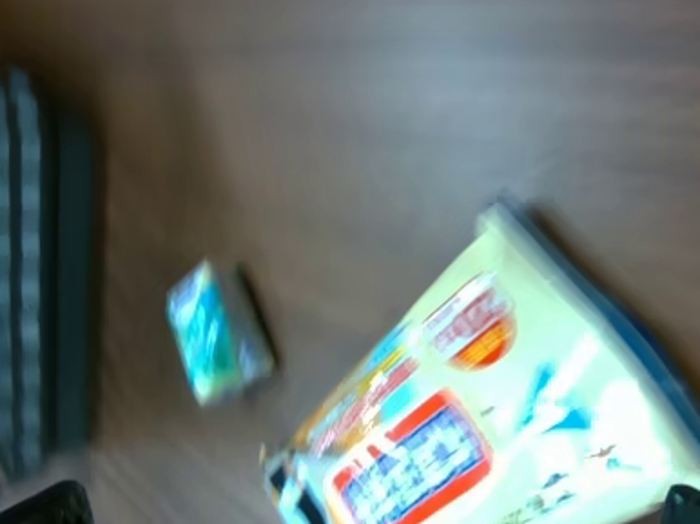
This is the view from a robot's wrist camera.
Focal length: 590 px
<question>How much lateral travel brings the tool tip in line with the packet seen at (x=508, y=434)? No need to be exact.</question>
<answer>55 mm to the right or so.</answer>
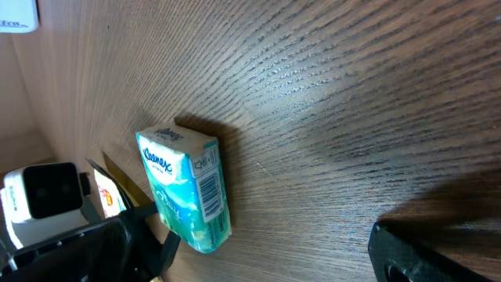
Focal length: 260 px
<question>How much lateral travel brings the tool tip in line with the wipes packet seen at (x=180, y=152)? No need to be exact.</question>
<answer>33 mm to the left or so.</answer>
